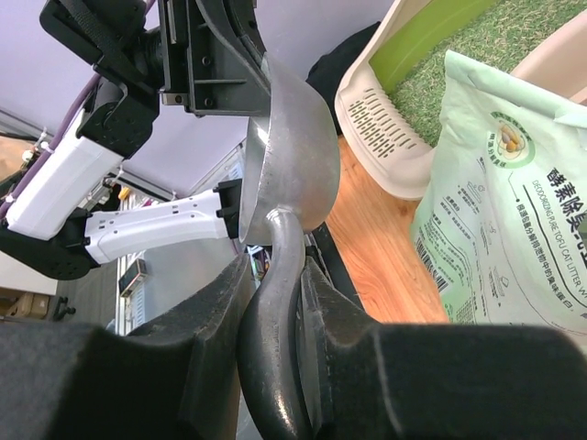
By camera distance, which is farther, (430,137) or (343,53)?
(343,53)

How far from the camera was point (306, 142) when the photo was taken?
153 mm

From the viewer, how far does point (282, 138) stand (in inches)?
5.76

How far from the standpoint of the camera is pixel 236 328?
0.104 m

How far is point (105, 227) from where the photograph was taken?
1.627 ft

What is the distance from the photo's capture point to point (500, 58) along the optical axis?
46.7 centimetres

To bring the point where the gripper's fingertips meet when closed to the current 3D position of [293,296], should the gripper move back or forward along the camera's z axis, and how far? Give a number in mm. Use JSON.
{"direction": "back", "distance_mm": 33}

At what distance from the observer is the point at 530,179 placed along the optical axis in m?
0.254

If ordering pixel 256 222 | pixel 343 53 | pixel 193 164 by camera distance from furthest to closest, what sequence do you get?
pixel 193 164
pixel 343 53
pixel 256 222

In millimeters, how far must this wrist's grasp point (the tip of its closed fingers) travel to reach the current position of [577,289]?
177

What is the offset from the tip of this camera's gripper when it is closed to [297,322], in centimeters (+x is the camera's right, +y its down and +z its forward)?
(0.9, 1.3, -3.9)

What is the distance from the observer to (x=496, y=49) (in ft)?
1.558

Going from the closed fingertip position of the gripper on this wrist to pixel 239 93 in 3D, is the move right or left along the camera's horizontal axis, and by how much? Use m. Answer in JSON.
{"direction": "left", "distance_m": 0.030}

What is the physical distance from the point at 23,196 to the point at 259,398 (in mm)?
448

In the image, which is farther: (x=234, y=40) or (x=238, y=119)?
(x=238, y=119)

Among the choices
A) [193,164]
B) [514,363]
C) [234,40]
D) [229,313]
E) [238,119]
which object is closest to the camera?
[514,363]

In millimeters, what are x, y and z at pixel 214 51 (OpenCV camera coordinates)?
(-57, -123, 263)

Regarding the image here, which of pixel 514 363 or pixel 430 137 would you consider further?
pixel 430 137

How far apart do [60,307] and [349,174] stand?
135.61 inches

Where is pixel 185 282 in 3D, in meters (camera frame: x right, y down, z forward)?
(-0.229, 0.142, 0.776)

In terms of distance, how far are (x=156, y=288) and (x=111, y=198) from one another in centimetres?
62.7

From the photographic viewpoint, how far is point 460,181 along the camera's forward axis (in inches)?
13.12

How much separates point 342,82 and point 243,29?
0.313 m

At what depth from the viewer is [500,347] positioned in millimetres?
32

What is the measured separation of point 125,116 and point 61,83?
16.36 inches

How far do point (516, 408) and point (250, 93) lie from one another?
0.794ft

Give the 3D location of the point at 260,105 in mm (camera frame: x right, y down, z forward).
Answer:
(-20, -74, 237)
